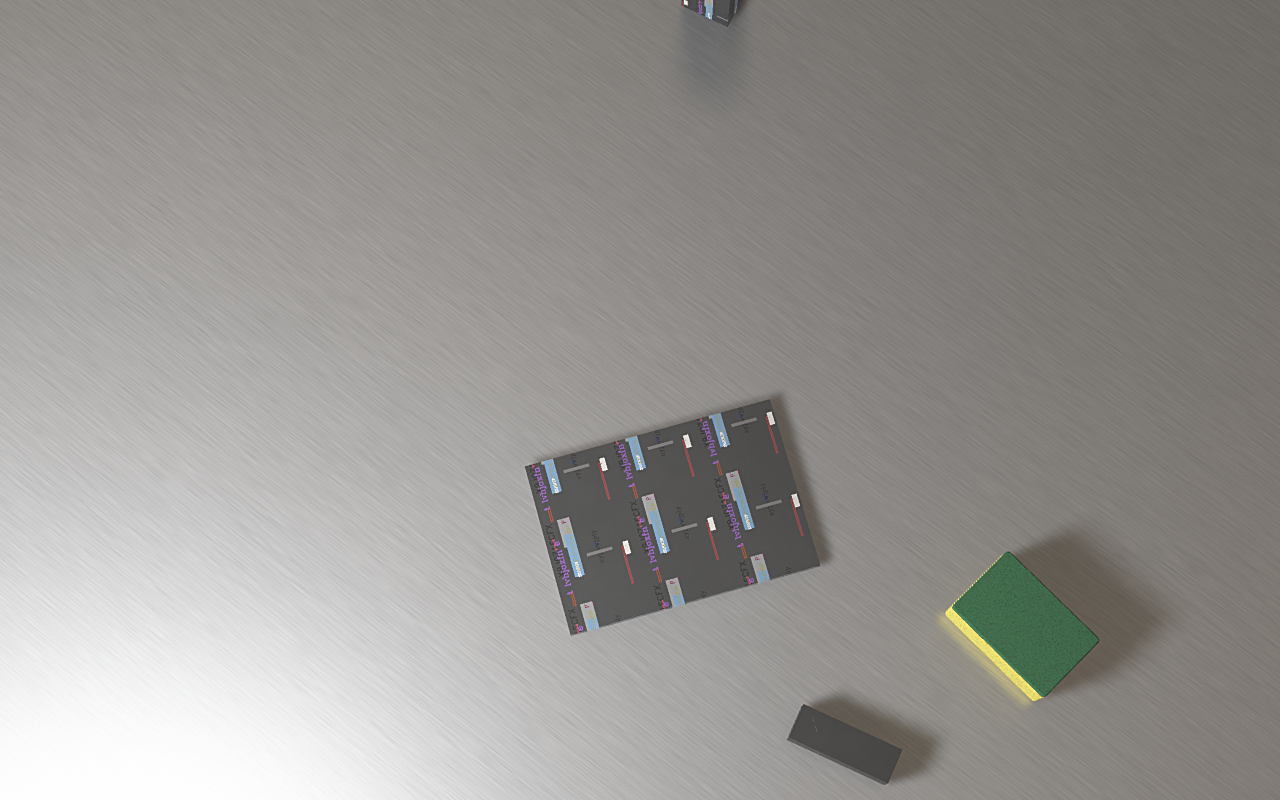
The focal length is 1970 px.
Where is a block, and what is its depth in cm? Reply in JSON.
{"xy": [844, 744], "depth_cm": 145.0}
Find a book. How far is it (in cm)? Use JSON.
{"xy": [671, 517], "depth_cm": 150.8}
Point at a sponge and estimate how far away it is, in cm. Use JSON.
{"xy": [1022, 627], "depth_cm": 145.5}
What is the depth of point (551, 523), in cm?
150.7
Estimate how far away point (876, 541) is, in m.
1.51
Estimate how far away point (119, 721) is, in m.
1.48
